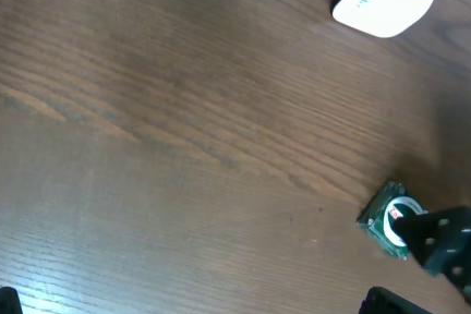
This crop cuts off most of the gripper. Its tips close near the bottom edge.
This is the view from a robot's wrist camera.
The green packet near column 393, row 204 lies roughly 37.8 cm from the fingertips.
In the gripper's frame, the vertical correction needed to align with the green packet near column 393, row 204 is 12.3 cm down.
